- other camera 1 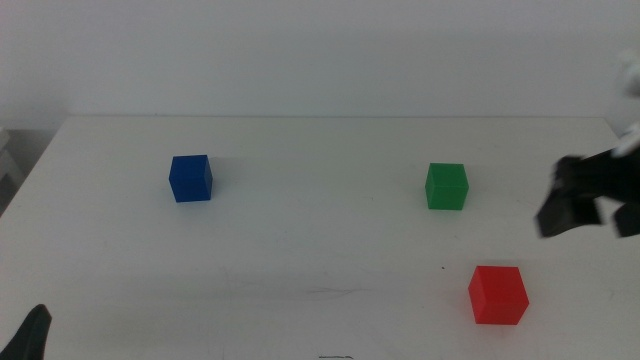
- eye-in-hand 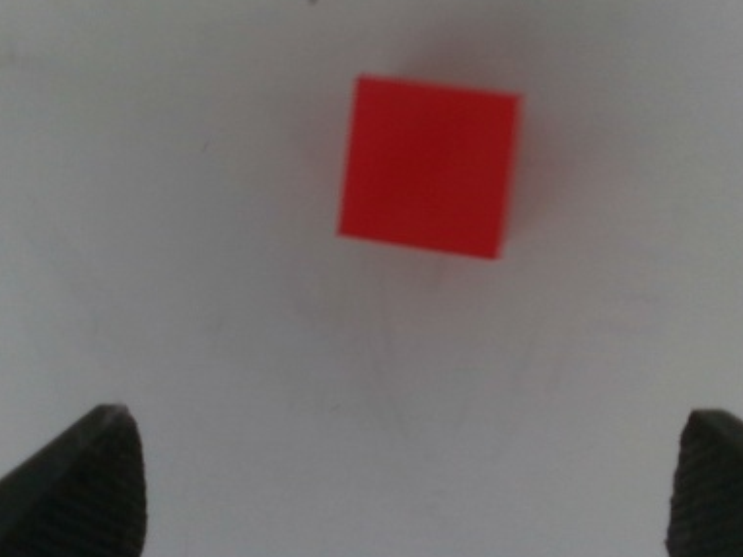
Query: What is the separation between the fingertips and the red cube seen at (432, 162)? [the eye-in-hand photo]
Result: 14.2cm
